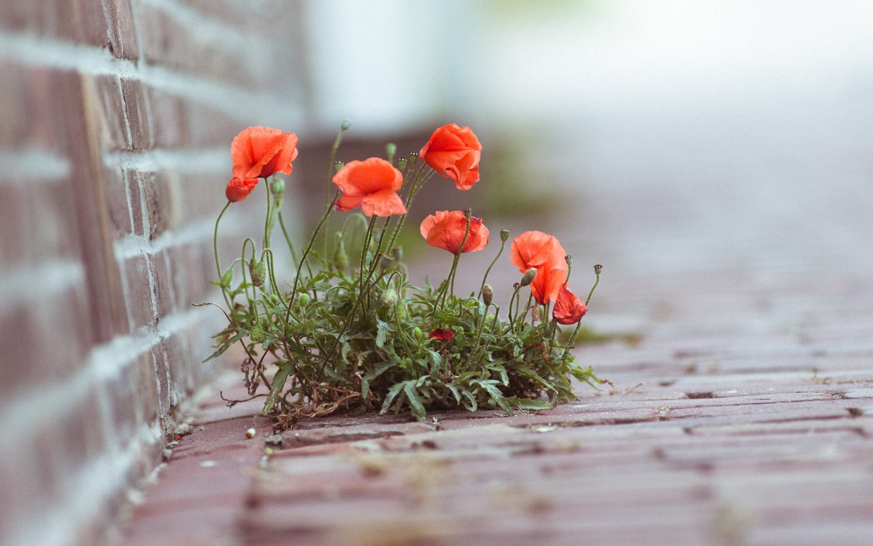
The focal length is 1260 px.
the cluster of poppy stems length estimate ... 32.9 centimeters.
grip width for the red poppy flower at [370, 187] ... 5.7 centimeters.
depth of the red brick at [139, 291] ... 105.7 centimeters.
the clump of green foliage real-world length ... 34.8 centimeters.
